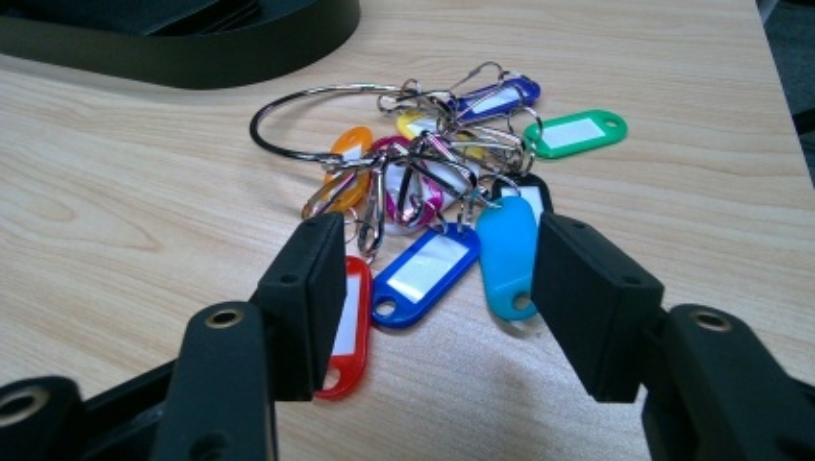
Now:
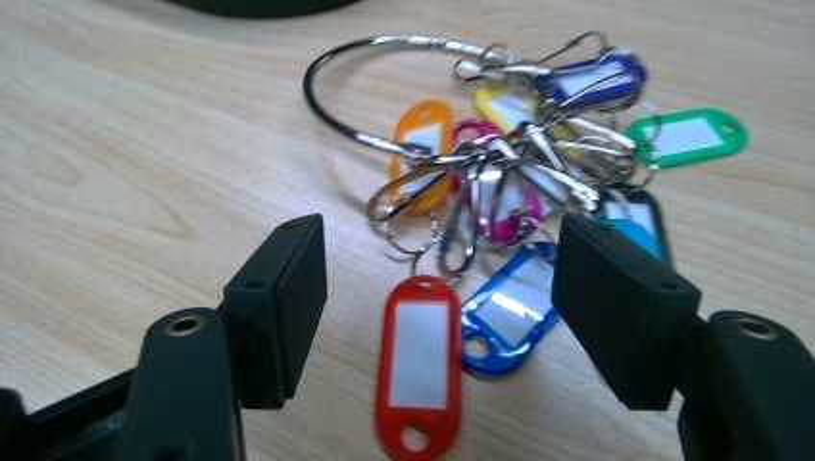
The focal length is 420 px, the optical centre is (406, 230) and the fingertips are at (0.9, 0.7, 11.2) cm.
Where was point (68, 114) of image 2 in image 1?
[68, 170]
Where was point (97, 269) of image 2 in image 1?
[81, 280]
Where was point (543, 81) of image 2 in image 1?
[452, 104]
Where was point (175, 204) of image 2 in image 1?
[148, 226]
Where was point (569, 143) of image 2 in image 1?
[463, 142]
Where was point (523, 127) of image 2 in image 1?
[423, 134]
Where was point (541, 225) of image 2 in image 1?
[439, 210]
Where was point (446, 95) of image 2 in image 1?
[373, 124]
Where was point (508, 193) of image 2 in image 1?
[412, 186]
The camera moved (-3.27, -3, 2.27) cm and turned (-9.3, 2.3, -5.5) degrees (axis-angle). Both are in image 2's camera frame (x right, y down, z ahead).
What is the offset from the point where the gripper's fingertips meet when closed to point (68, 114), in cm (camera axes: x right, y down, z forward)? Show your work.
In image 1: (68, 170)
Lens distortion: small
With the camera's turn undone = (68, 170) rotated by (9.3, -2.3, 5.5) degrees = (34, 58)
Shift in y = 58 - 114 = -56 px
Pixels from centre = 58 - 230 = -172 px
Depth = (focal length * move down - pixels from centre * move ahead) / shift = (420 * (-3) - (-172) * 2.27) / (-56) = (-1260 - (-390.44)) / (-56) = -869.56 / (-56) = 15.5 cm
Right of the camera: about -12.7 cm
Down from the camera: about -4.3 cm
From the fingertips = (right, down, depth) - fingertips = (-12.7, -4.3, 15.5) - (0.9, 0.7, 11.2) = (-13.6, -5.0, 4.3) cm
Between the fingers? no
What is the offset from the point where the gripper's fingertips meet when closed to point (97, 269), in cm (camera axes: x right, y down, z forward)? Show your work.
In image 1: (81, 280)
Lens distortion: small
With the camera's turn undone = (81, 280) rotated by (9.3, -2.3, 5.5) degrees = (53, 179)
Shift in y = 179 - 269 = -90 px
Pixels from centre = 179 - 230 = -51 px
Depth = (focal length * move down - pixels from centre * move ahead) / shift = (420 * (-3) - (-51) * 2.27) / (-90) = (-1260 - (-115.77)) / (-90) = -1144.23 / (-90) = 12.7 cm
Right of the camera: about -9.5 cm
Down from the camera: about 1.2 cm
From the fingertips = (right, down, depth) - fingertips = (-9.5, 1.2, 12.7) - (0.9, 0.7, 11.2) = (-10.4, 0.5, 1.5) cm
Between the fingers? no
